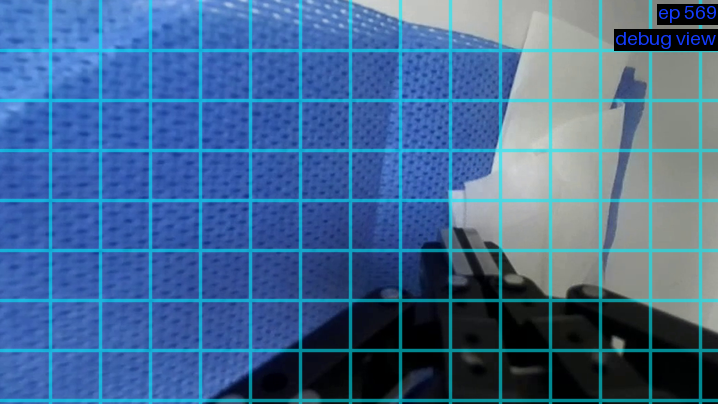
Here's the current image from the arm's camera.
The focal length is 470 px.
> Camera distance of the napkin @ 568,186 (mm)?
227 millimeters
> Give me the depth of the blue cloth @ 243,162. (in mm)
153 millimeters
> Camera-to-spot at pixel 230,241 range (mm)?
158 millimeters
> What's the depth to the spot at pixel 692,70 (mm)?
301 millimeters
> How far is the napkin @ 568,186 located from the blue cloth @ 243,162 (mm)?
158 millimeters
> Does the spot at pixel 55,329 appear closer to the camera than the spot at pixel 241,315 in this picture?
yes
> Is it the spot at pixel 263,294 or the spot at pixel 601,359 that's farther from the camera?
the spot at pixel 263,294
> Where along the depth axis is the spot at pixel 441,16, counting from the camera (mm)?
186 millimeters
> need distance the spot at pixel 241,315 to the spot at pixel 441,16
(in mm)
138 millimeters
